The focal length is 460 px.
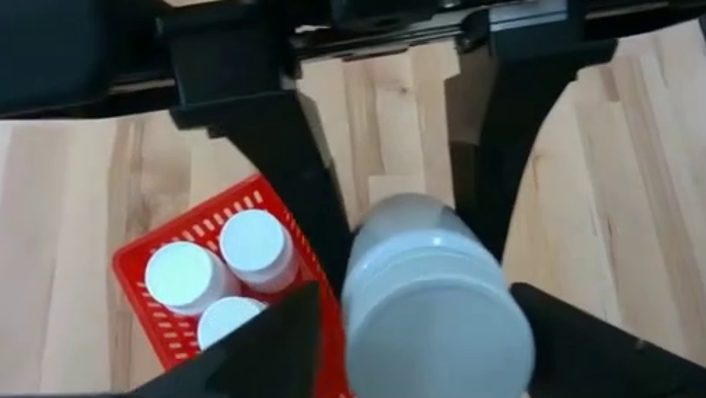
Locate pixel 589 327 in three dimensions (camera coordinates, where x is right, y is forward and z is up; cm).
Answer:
(4.2, 7.7, -2.3)

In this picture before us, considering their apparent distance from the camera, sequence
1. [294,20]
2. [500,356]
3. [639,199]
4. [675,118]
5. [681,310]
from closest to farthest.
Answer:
[500,356] → [294,20] → [681,310] → [639,199] → [675,118]

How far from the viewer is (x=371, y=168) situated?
34.9 centimetres

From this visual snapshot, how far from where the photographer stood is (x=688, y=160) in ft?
1.184

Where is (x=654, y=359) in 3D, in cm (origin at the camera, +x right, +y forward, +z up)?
(4.6, 6.4, -2.4)

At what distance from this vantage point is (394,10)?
0.309ft

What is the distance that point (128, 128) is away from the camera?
1.157 ft

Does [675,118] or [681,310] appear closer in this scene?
[681,310]

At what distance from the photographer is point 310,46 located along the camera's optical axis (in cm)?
11.6

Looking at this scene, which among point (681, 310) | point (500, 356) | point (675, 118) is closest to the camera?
point (500, 356)

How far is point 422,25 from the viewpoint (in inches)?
4.41

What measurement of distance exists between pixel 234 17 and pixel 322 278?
223 mm

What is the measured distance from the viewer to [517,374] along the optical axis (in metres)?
0.081

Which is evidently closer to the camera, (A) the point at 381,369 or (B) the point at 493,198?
(A) the point at 381,369

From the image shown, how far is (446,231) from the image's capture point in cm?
9.8

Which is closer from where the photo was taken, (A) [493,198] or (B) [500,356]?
(B) [500,356]

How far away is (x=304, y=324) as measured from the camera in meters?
0.085

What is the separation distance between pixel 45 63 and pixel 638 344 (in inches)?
4.72

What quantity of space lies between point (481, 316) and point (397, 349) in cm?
1.6

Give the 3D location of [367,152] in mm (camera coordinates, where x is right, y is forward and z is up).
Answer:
(12, 354, 36)

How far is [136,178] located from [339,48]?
0.894 feet

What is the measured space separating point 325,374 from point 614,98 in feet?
1.066
